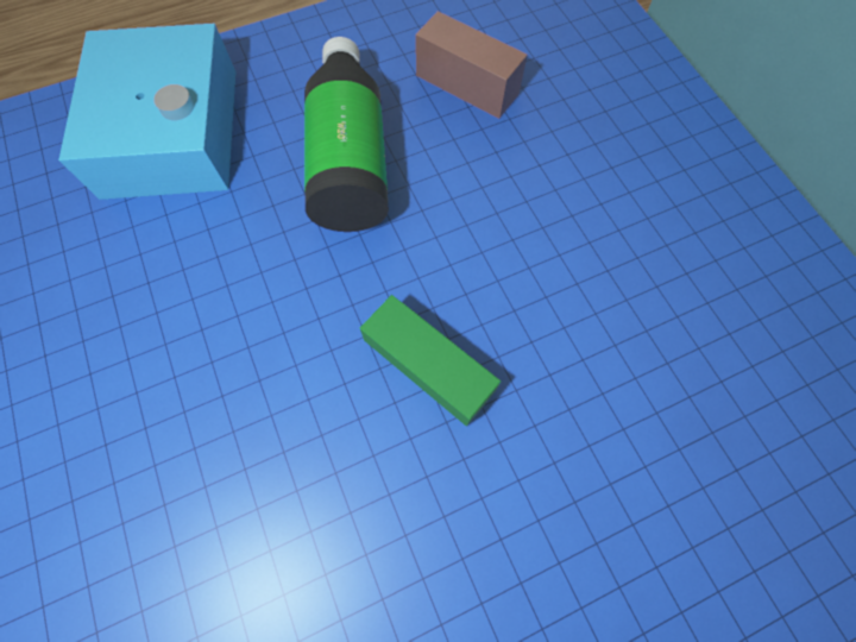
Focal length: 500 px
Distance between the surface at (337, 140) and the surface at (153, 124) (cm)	14
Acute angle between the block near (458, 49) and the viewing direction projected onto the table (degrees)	56
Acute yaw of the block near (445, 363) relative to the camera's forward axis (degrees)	50
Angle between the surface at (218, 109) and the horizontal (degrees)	90
